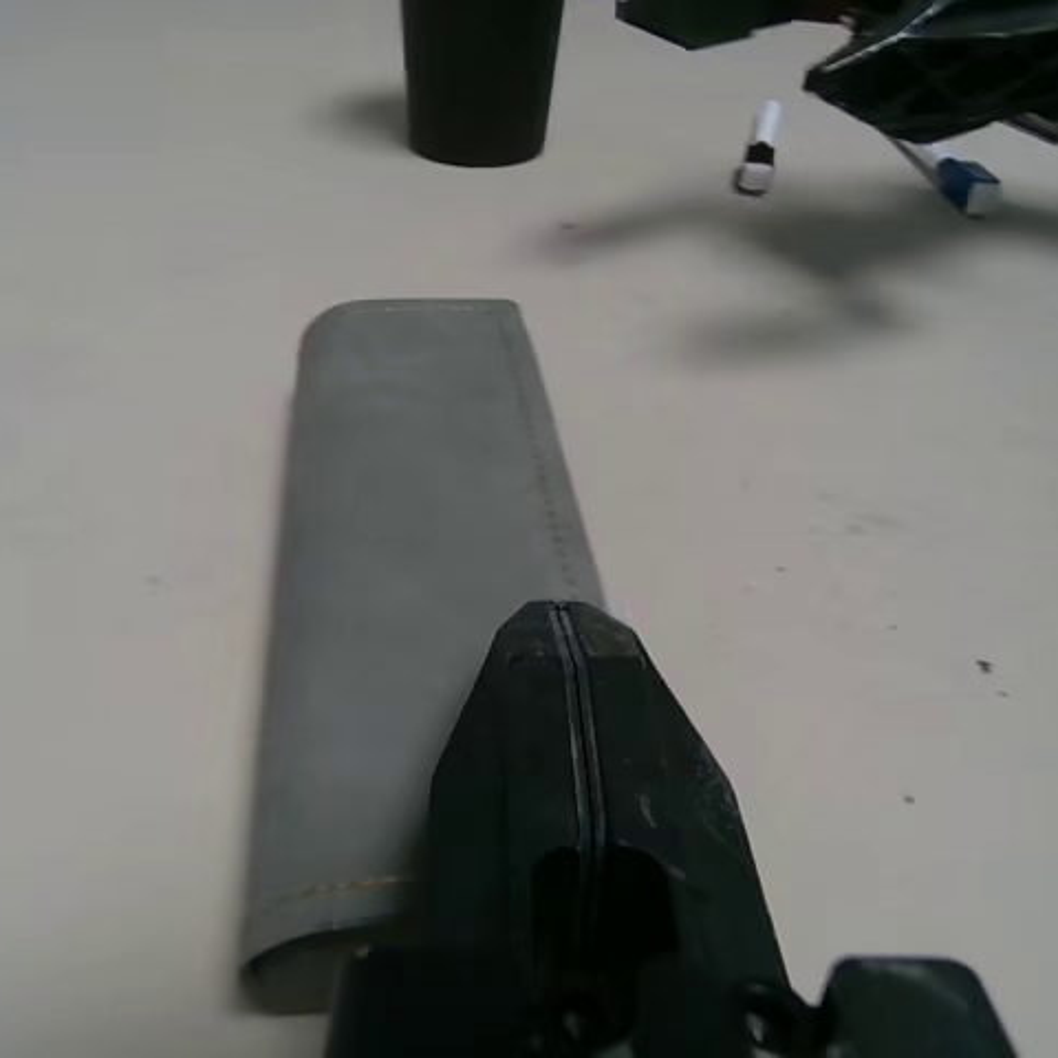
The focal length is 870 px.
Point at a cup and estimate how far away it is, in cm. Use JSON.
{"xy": [479, 78], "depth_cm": 33.1}
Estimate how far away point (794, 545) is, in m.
0.19
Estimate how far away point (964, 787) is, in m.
0.14
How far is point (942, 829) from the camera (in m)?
0.14
